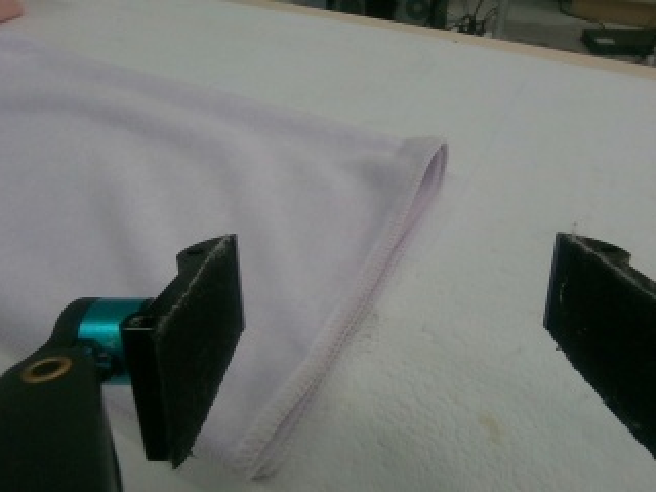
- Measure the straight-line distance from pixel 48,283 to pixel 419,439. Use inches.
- 6.8 inches
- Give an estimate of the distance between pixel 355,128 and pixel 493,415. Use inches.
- 7.6 inches
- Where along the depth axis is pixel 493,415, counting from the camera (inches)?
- 5.9 inches
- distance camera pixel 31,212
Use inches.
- 9.6 inches
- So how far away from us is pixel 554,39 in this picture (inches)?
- 74.9 inches
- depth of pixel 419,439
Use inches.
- 5.8 inches
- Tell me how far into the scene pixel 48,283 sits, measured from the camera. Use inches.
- 8.1 inches
